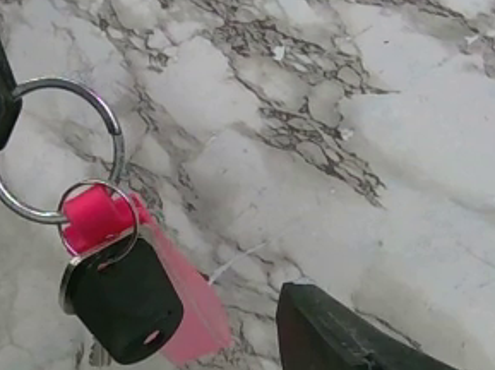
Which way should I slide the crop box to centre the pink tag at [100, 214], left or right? left
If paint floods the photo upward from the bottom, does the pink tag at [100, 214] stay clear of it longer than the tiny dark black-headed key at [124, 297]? yes
